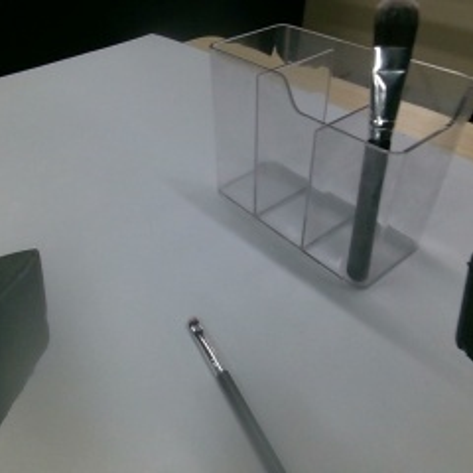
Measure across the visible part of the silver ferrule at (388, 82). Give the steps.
Physical span ≈ 4.4 cm
Endpoints: (382, 140), (393, 48)
Apparent span = √((393 − 382)² + (140 − 48)²) = 93 px
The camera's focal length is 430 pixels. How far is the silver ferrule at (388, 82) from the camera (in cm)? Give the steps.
Distance = focal length × physical span / apparent span = 430 × 4.4 / 93 = 20.3 cm
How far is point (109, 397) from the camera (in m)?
0.19
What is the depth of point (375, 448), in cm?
16.9
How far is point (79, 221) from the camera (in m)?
0.29
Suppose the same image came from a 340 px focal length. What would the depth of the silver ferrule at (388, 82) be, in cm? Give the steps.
Distance = focal length × physical span / apparent span = 340 × 4.4 / 93 = 16.1 cm
